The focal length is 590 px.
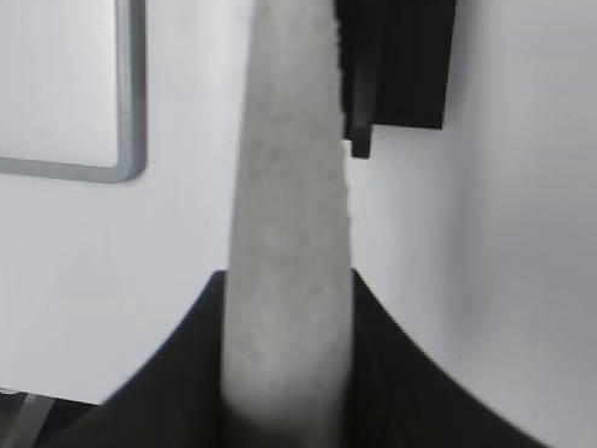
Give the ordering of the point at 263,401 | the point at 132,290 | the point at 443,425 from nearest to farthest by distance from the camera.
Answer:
the point at 443,425
the point at 263,401
the point at 132,290

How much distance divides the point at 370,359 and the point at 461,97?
7.47 inches

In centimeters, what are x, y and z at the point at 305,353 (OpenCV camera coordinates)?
(0.1, 2.0, 9.3)

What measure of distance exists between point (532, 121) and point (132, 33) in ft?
0.578

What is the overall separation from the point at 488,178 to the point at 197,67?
13.7cm

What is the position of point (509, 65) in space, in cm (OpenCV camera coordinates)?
(8.7, -6.6, 24.3)

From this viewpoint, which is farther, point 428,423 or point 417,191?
point 417,191

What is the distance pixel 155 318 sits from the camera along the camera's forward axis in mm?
298

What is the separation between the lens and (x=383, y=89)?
25.0cm

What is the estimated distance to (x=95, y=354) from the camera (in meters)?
0.308

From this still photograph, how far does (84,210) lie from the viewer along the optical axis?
286 millimetres

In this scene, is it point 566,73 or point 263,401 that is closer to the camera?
point 263,401

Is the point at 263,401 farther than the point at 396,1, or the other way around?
the point at 396,1

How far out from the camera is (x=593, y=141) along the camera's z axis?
0.812 ft

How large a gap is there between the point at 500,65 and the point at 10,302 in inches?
10.32

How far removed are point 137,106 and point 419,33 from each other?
129 millimetres

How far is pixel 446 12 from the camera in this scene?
23.8cm

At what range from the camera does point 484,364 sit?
28.2 centimetres

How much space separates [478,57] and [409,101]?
33 mm

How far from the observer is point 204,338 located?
0.094 meters

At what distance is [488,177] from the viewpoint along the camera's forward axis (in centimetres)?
25.8

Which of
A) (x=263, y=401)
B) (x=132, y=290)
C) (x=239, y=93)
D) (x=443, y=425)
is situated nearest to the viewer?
(x=443, y=425)

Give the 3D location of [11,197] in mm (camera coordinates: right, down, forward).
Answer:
(-141, -13, 289)
